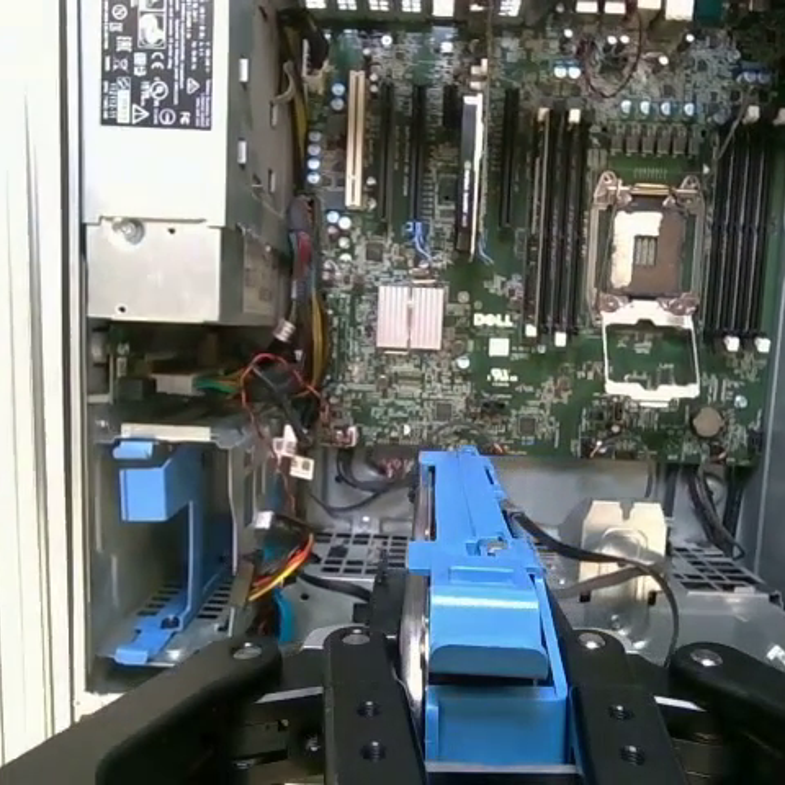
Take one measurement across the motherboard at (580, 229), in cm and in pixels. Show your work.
Physical span ~ 30.9 cm
Edges: (321, 217), (773, 238)
Span in pixels = sqrt((773 - 321)**2 + (238 - 217)**2) = 452 px
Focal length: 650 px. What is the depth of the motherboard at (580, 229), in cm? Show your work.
Depth = focal length * physical span / span in pixels = 650 * 30.9 / 452 = 44.4 cm
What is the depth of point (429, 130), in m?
0.435
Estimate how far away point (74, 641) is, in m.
0.318
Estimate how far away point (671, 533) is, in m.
0.483
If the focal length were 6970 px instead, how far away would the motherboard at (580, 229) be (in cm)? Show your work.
Depth = focal length * physical span / span in pixels = 6970 * 30.9 / 452 = 476.5 cm
